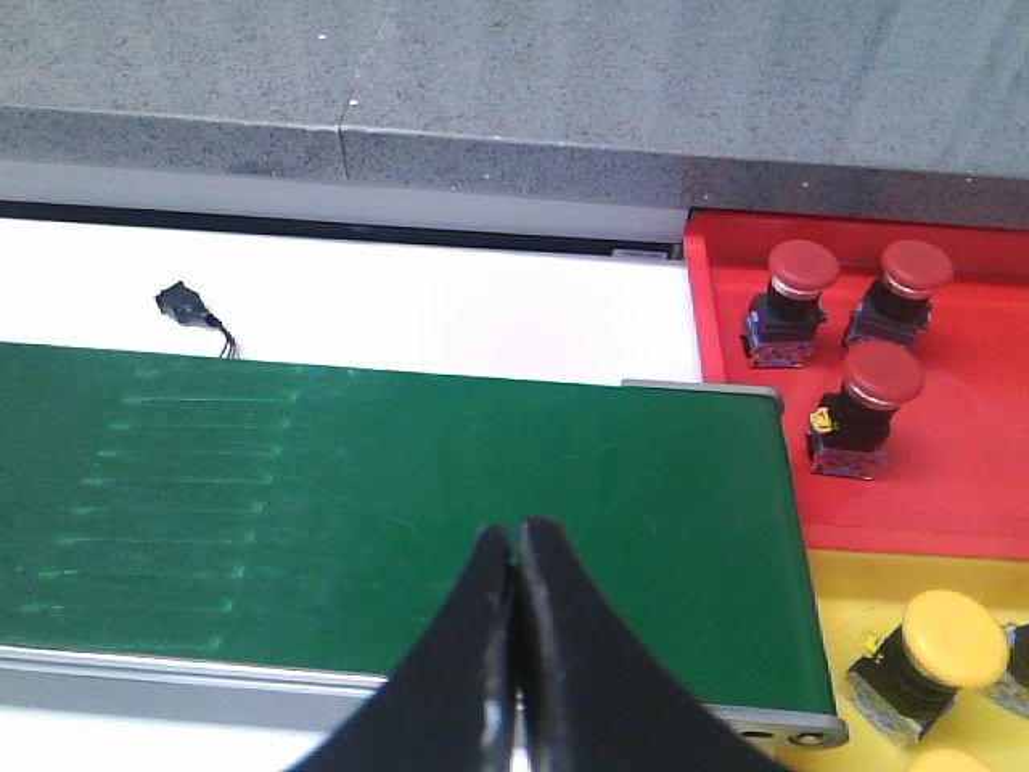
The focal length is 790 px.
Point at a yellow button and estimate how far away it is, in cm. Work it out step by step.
Position in the image: (955, 642)
Opposite edges: (904, 639), (1005, 639)
Size in the image = 1005 - 904 = 101 px
Actual size ~ 3.8 cm
Distance from the camera = focal length * actual size / size in the image = 790 * 3.8 / 101 = 29.7 cm
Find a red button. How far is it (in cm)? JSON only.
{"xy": [885, 377], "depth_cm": 38.7}
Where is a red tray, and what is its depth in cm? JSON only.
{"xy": [952, 491], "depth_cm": 43.3}
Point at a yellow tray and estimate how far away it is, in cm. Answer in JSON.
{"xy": [862, 587], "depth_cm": 38.6}
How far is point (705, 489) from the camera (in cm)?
35.2
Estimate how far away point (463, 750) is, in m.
0.06
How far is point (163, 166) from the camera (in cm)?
50.8
